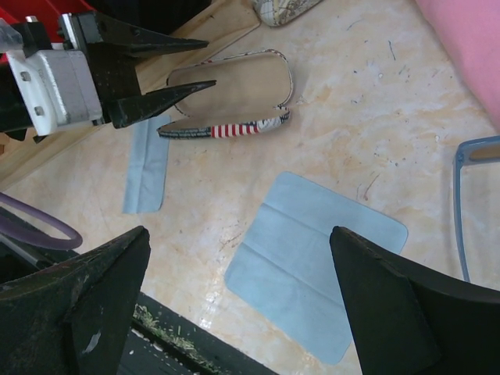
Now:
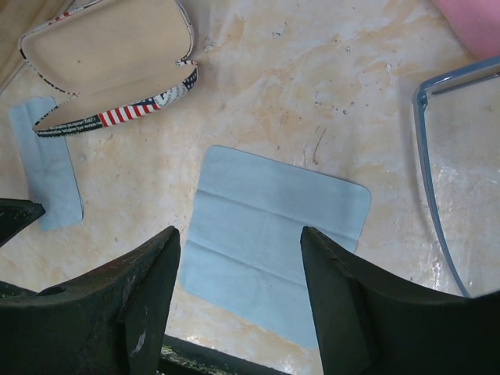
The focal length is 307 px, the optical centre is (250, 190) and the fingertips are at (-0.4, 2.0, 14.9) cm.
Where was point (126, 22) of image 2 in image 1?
[245, 74]
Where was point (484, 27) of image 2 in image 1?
out of view
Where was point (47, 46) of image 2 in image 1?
[184, 80]
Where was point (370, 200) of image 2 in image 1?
[406, 237]
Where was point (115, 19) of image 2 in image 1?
[239, 70]
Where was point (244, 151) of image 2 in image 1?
[309, 179]
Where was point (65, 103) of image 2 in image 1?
[180, 120]
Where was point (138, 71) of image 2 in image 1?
[243, 108]
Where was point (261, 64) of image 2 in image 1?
[337, 120]
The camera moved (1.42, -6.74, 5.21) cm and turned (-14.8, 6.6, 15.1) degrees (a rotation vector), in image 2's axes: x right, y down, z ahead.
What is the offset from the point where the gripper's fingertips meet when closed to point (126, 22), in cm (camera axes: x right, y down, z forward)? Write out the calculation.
Same point in image 1: (245, 74)
Lens distortion: small
Corrected for the turn = (245, 74) rotated by (14.8, -6.6, -15.1) degrees = (159, -19)
Shift in y = -19 - 22 = -41 px
Pixels from centre = -19 - 190 = -209 px
Depth = (focal length · move down - pixels from centre · move ahead) / shift = (307 · (-6.74) - (-209) · 5.21) / (-41) = (-2069.18 - (-1088.89)) / (-41) = -980.29 / (-41) = 23.9 cm
Right of the camera ≈ -9.8 cm
Down from the camera ≈ -13.2 cm
From the fingertips = (right, down, depth) - fingertips = (-9.8, -13.2, 23.9) - (-0.4, 2.0, 14.9) = (-9.4, -15.2, 9.0) cm
If I closed now, would that point be between the fingertips? no
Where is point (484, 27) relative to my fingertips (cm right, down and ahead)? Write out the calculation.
Same point in image 1: out of view, so can't triangulate
Estimated depth ≈ 16.7 cm
Right of the camera ≈ 12.9 cm
Down from the camera ≈ -8.9 cm
From the fingertips = (right, down, depth) - fingertips = (12.9, -8.9, 16.7) - (-0.4, 2.0, 14.9) = (13.3, -10.9, 1.8) cm
If I closed now, would that point be between the fingertips? no
